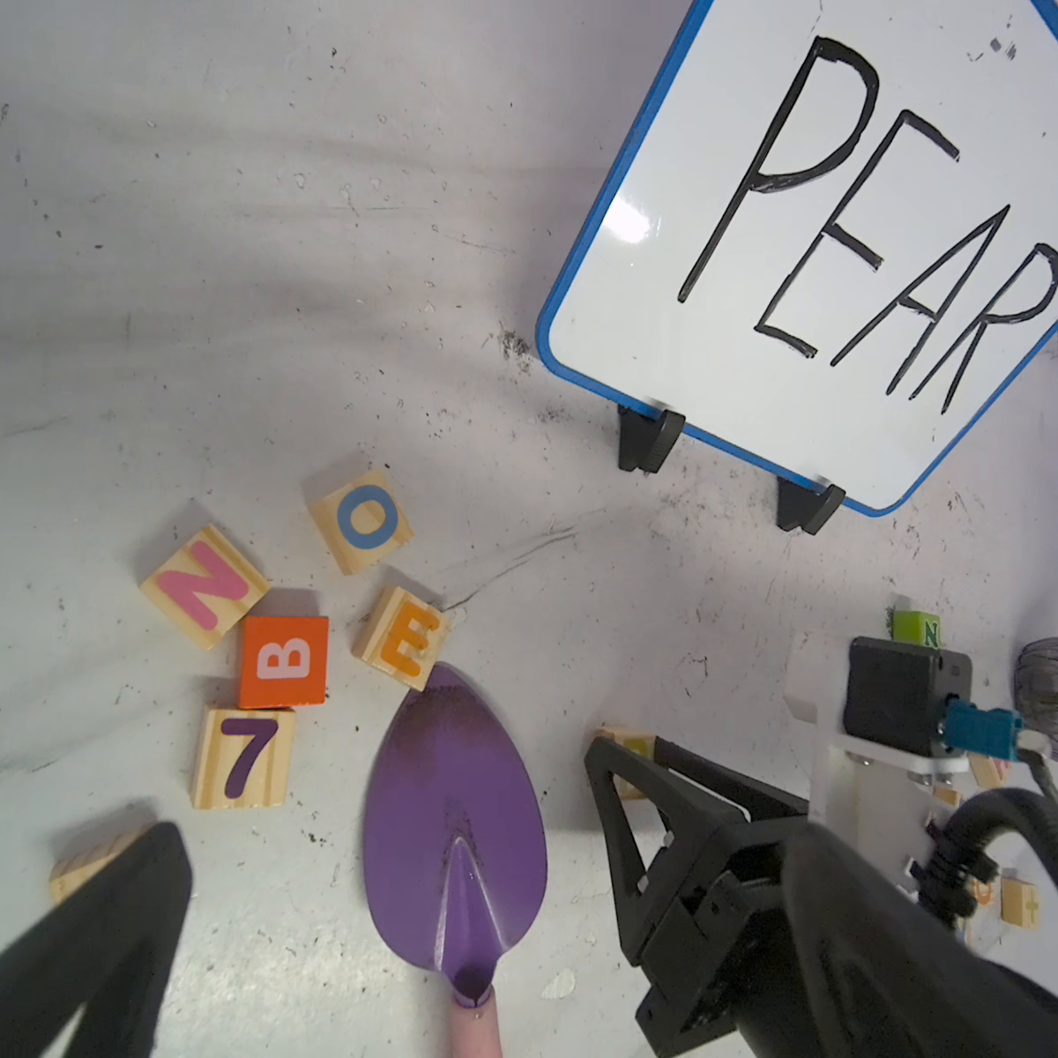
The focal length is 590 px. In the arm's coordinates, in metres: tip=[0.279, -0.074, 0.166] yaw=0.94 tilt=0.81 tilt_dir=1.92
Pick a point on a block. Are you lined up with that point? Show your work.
Block: pixel (205, 585)
Spot straight below the gripper: (294, 731)
Error right in the image ≈ -0.035 m
Error up in the image ≈ 0.048 m
Image right, in the arm's axes = (cos(yaw), sin(yaw)) = (cos(0.94), sin(0.94)) = (0.590, 0.808)
Image up, in the arm's axes = (-sin(yaw), cos(yaw)) = (-0.808, 0.590)
Move = error right × image right + error up × image up = -0.035 × (0.590, 0.808) + 0.048 × (-0.808, 0.590) = (-0.059, 0.000) m
Goal = tip + move = (0.279, -0.074) + (-0.059, 0.000) = (0.220, -0.074) m
Length of the move = √((-0.059)² + 0.000²) = 0.059 m
Lined up (within 0.02 m)? 0.059 ≥ 0.02, so no
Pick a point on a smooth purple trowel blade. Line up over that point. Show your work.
Smooth purple trowel blade: pixel (452, 824)
Spot straight below the gripper: (294, 731)
Error right in the image ≈ 0.056 m
Error up in the image ≈ -0.035 m
Image right, in the arm's axes = (cos(yaw), sin(yaw)) = (cos(0.94), sin(0.94)) = (0.590, 0.808)
Image up, in the arm's axes = (-sin(yaw), cos(yaw)) = (-0.808, 0.590)
Move = error right × image right + error up × image up = 0.056 × (0.590, 0.808) + (-0.035) × (-0.808, 0.590) = (0.061, 0.025) m
Goal = tip + move = (0.279, -0.074) + (0.061, 0.025) = (0.340, -0.049) m
Length of the move = √(0.061² + 0.025²) = 0.066 m
Lined up to begin with (within 0.02 m)? 0.066 ≥ 0.02, so no
